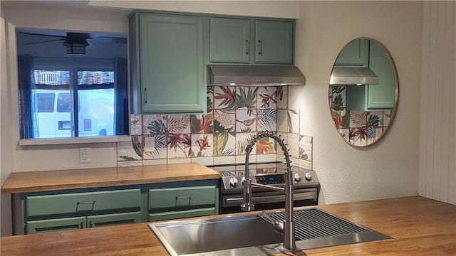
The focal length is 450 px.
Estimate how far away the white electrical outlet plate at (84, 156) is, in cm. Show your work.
Edges: (84, 147), (84, 163)
Actual size ~ 12.3 cm
Size in the image = 163 - 147 = 16 px
Depth = focal length * actual size / size in the image = 450 * 12.3 / 16 = 345.9 cm
